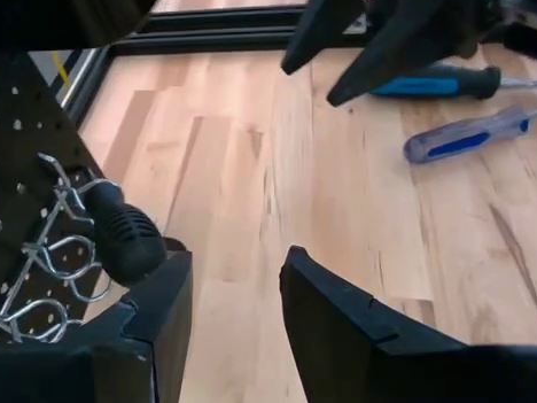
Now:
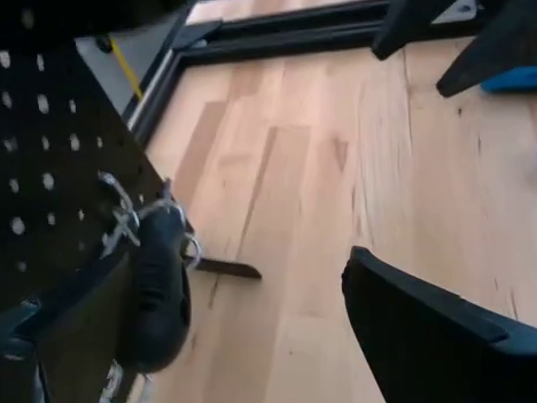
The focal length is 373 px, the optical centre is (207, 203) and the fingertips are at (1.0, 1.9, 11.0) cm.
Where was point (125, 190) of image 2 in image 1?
[63, 168]
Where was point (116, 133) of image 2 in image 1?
[56, 117]
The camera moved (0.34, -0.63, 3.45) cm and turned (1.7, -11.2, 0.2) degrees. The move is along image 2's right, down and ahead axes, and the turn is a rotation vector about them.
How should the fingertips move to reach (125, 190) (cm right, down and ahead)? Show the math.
In image 1: (63, 168)
Lens distortion: small, but there's too little parallax to triangulate reliably
Depth ≈ 22.6 cm
Right of the camera = (x - centre x) × depth / focal length = (125 - 207) × 22.6 / 373 = -5.0 cm
Down from the camera = (y - centre y) × depth / focal length = (190 - 203) × 22.6 / 373 = -0.8 cm
Offset = (right, down, depth) - fingertips = (-5.0, -0.8, 22.6) - (1.0, 1.9, 11.0) = (-6.0, -2.7, 11.6) cm
Is that point where the fingertips would close? no
